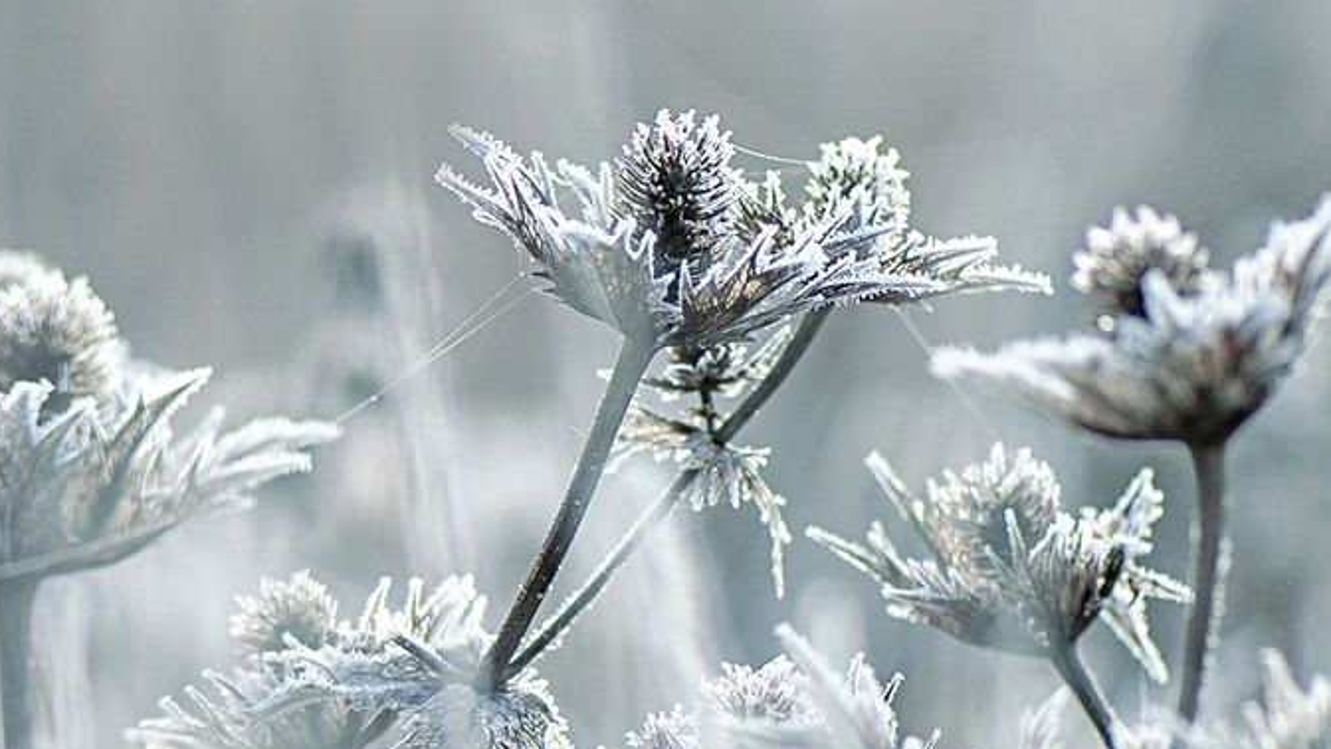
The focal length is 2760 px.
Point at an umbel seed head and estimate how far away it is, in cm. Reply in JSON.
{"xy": [678, 187], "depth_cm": 25.9}
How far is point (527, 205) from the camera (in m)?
0.257
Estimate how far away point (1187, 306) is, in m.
0.226
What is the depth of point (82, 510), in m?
0.284
